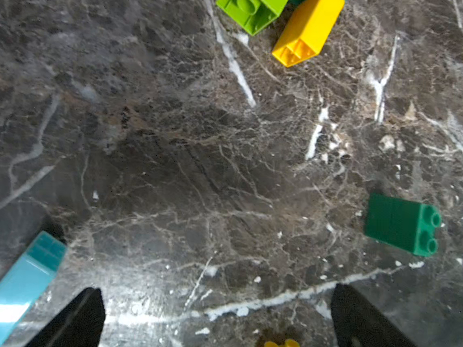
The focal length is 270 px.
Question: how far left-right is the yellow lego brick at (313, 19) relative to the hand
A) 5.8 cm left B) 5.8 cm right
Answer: B

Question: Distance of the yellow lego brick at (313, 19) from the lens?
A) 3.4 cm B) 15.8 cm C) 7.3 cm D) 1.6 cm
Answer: B

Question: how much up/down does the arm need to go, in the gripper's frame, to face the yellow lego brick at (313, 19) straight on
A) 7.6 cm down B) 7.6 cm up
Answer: B

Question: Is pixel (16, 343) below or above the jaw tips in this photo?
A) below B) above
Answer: A

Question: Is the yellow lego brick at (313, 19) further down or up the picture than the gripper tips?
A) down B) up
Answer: B

